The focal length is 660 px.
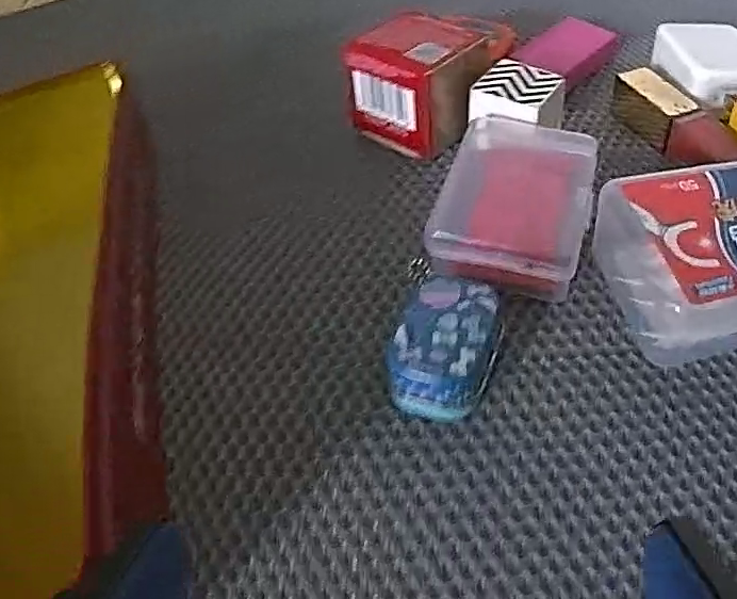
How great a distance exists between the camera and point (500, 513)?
158mm

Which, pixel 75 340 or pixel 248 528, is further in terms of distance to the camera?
pixel 75 340

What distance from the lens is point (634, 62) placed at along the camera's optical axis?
0.921ft

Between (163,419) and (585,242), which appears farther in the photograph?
(585,242)

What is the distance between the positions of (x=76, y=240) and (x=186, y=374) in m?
0.091

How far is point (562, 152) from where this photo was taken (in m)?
0.227

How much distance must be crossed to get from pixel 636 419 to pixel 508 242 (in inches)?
2.71

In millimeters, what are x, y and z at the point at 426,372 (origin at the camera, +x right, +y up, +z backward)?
(15, -19, -171)

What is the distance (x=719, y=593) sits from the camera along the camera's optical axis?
76 millimetres

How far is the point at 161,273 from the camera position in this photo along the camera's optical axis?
0.224 m

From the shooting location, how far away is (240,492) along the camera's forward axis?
0.555 ft

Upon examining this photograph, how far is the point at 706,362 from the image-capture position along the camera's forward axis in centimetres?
17.8

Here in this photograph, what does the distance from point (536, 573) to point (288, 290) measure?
0.385 ft

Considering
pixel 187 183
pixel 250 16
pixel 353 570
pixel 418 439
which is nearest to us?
pixel 353 570

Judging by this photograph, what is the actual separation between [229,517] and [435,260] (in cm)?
10.2

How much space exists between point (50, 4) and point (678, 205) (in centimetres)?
45.4

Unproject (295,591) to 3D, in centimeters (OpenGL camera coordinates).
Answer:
(-1.9, -7.2, -15.1)

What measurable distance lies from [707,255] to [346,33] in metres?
0.220

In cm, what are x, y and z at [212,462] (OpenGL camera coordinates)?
(-4.4, -4.5, -17.6)

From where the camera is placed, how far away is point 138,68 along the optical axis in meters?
0.323

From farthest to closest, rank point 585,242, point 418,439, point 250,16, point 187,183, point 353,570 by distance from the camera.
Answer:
point 250,16
point 187,183
point 585,242
point 418,439
point 353,570

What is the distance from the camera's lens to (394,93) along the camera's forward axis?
0.786 feet
